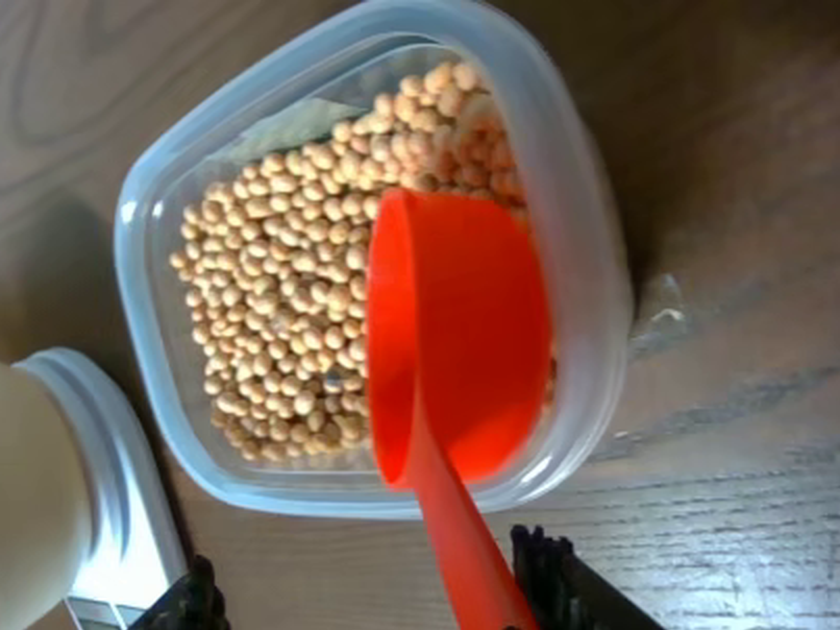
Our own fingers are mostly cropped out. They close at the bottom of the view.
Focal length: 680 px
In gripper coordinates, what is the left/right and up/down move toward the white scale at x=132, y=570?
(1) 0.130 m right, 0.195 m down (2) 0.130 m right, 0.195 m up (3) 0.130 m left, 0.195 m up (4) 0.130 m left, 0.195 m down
4
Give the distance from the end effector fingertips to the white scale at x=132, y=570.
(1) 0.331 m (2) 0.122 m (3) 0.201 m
1
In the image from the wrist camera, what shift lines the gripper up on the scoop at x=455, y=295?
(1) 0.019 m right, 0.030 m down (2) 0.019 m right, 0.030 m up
2
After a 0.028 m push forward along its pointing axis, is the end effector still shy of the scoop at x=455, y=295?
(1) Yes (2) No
1
